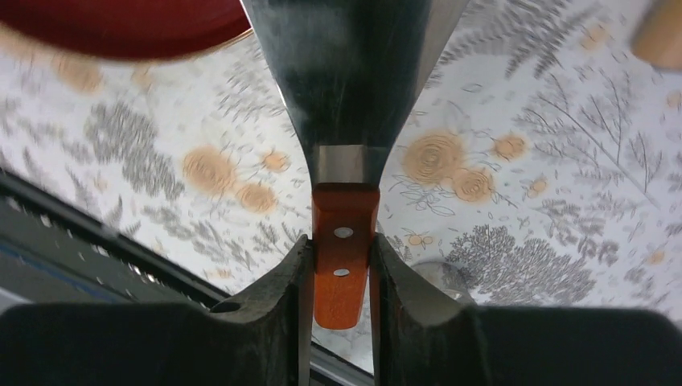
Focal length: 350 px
**Question:** What distance separates the spot at pixel (527, 248) from the camera? A rough figure will do.
**Answer:** 305 mm

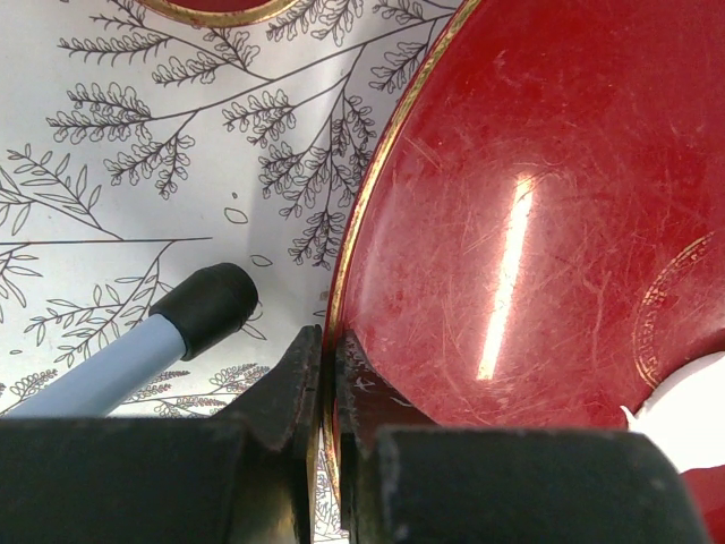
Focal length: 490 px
**Question:** What distance separates the spot at pixel (423, 345) from the camera? A rough figure will do.
**Answer:** 158 mm

